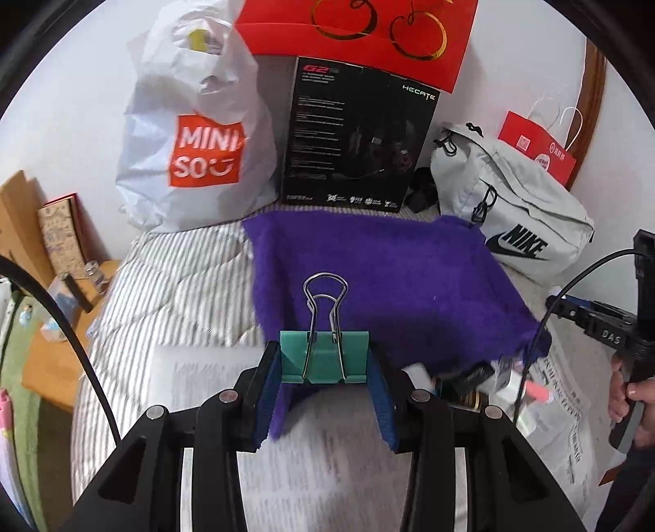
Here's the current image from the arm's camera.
Operator: Tell me how far into the scene the grey Nike bag at (511,213) sits, measured from the camera. Report lengths in centimetres. Number only.
Robot: 31.4
Operator: How far is the purple towel at (389,283) from the striped bedding at (180,287)? Report lengths in centimetres. Number only.
Robot: 24.3
Operator: How far is the purple towel at (389,283) from me, looking through this camera? Report lengths in centimetres. Number only.
Robot: 29.3
Operator: Relative to the camera, is the spot at (324,440) farther off than the teal binder clip at (324,357)? Return a boolean.
Robot: True
